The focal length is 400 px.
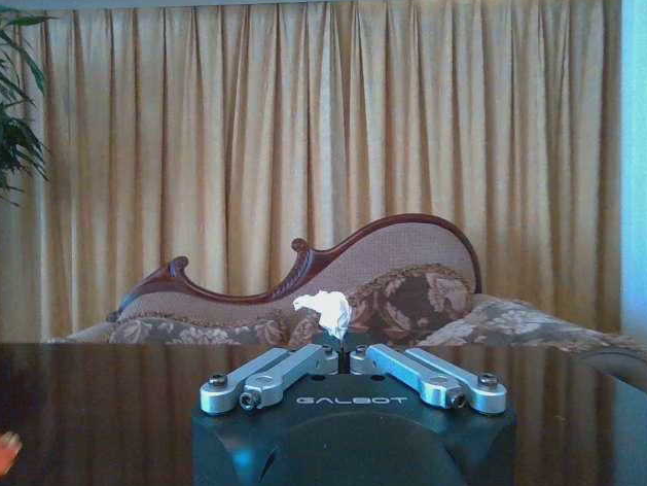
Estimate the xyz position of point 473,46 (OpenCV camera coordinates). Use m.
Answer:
(0.873, -1.140, 2.342)

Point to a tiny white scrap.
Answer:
[323,311]

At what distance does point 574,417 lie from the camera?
39.1cm

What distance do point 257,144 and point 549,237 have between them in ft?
5.762

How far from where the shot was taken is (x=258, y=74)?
2370 mm

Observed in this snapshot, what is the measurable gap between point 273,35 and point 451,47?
104.2 cm

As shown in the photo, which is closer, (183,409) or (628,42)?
(183,409)

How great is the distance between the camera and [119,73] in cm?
237.6

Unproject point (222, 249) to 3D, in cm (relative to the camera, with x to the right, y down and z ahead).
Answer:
(-58.9, 3.9, 234.9)

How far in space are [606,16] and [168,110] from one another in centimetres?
259.0

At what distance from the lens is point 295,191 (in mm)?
2347

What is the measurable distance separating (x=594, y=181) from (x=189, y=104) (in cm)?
240.2

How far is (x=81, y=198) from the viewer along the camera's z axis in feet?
7.853

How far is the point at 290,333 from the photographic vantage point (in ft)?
5.456

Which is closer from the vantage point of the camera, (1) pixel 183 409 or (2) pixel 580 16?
(1) pixel 183 409

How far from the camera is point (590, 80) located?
231.9 cm

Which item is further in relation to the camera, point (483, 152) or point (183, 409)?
point (483, 152)

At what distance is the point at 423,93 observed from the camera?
93.18 inches
